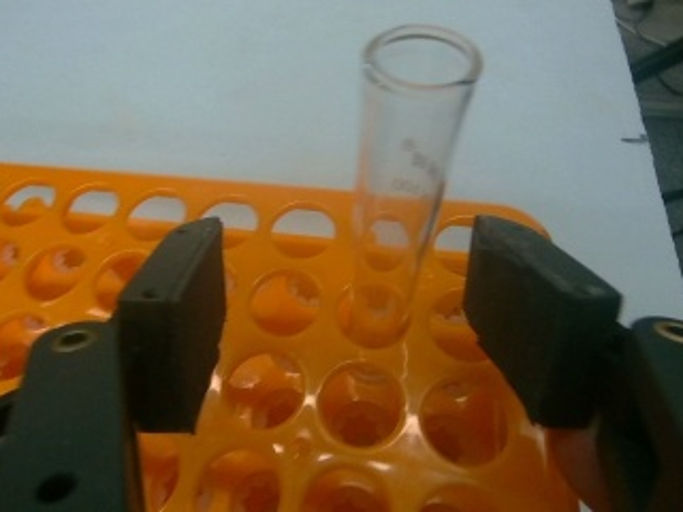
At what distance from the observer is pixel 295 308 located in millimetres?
119

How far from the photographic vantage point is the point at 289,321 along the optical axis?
117mm

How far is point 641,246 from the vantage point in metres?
0.178

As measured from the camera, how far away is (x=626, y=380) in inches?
2.69

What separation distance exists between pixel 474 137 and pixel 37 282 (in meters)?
0.179

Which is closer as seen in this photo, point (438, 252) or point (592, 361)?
point (592, 361)

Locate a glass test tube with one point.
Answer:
(406,193)

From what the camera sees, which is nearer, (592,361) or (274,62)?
(592,361)

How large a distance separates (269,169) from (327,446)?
5.46 inches

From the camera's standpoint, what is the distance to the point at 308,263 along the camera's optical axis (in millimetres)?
122

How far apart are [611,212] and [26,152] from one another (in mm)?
268

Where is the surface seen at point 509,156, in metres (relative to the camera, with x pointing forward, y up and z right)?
(0.204, 0.043, 0.072)

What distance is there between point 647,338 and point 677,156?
4.372 feet

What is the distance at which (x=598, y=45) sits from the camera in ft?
0.794

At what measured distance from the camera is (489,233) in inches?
3.58

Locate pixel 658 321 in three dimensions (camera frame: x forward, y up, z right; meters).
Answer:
(0.073, -0.010, 0.048)

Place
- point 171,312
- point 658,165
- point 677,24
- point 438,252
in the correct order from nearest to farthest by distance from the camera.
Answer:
point 171,312 < point 438,252 < point 658,165 < point 677,24

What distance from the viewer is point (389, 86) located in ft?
0.206
